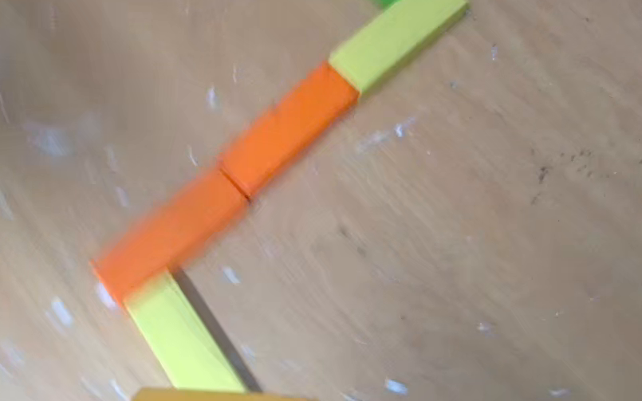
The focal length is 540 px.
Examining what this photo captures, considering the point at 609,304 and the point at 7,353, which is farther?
the point at 609,304

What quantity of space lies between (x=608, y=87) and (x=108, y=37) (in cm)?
30.8

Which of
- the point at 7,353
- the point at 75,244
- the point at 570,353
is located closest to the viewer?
the point at 7,353

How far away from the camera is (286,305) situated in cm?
28.9

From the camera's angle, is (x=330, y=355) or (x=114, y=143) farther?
(x=114, y=143)

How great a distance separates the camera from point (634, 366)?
309 millimetres

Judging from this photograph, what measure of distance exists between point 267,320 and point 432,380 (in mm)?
90

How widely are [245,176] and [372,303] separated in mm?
95

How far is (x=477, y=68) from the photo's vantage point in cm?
37.2

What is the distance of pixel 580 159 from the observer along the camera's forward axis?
356 millimetres

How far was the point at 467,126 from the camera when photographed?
354 millimetres

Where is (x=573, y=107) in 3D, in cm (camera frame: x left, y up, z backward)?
(-14.4, 4.7, -37.1)

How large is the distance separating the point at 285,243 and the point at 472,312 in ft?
0.348

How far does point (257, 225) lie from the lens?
1.002 ft

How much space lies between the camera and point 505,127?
0.357 metres

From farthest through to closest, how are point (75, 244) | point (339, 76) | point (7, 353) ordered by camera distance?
1. point (339, 76)
2. point (75, 244)
3. point (7, 353)

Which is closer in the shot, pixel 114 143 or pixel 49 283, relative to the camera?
pixel 49 283

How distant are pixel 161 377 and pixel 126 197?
0.100m

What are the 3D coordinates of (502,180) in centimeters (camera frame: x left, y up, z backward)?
(-10.0, 0.7, -34.2)

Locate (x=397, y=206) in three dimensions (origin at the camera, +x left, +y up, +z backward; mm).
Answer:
(-41, -5, -324)

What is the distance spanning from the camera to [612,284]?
32.6 centimetres

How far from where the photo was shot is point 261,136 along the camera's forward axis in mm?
314

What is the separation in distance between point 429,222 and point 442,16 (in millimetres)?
122
